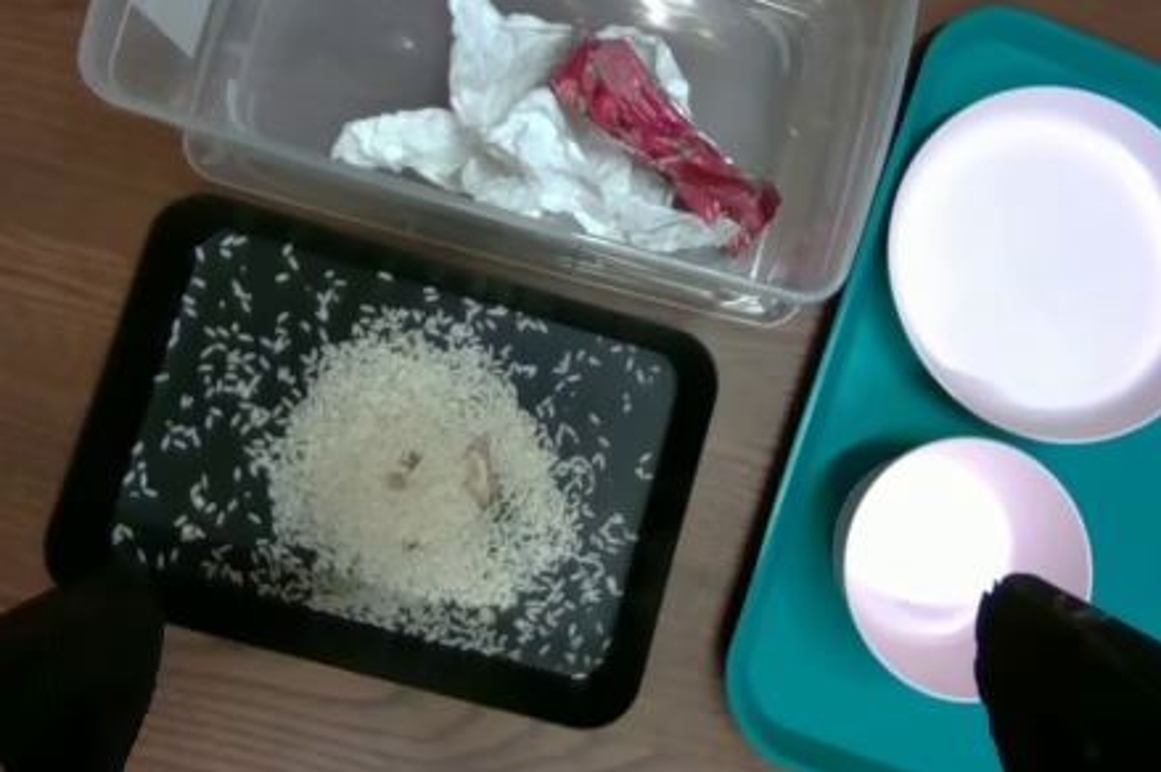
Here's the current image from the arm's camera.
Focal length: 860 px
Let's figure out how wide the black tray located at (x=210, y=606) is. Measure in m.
I'd put it at 0.199 metres.
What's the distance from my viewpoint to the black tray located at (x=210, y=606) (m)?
About 0.407 metres.
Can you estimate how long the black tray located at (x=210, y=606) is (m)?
0.287 metres end to end.
